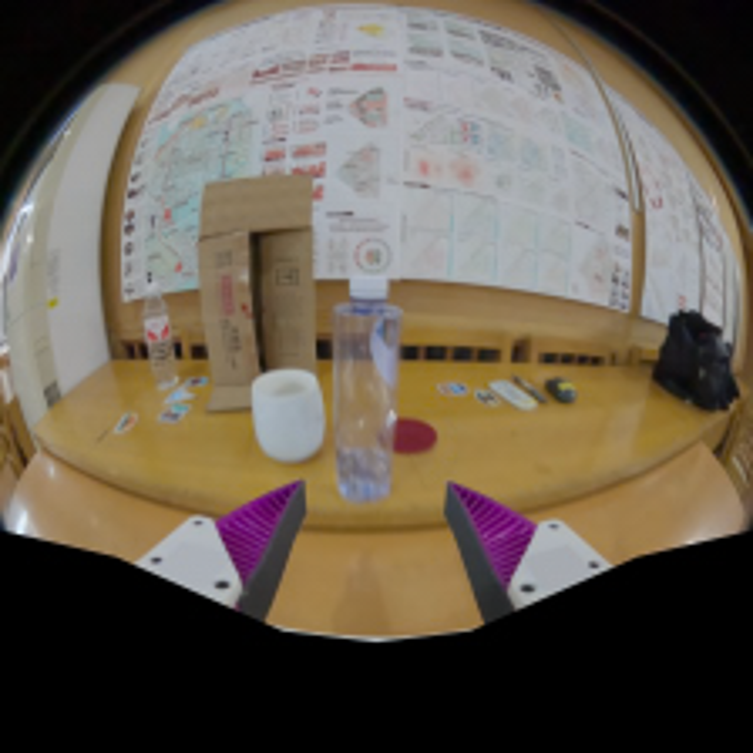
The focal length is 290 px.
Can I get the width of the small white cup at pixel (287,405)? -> 8.6 centimeters wide.
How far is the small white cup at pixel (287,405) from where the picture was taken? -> Estimated at 31.9 centimeters.
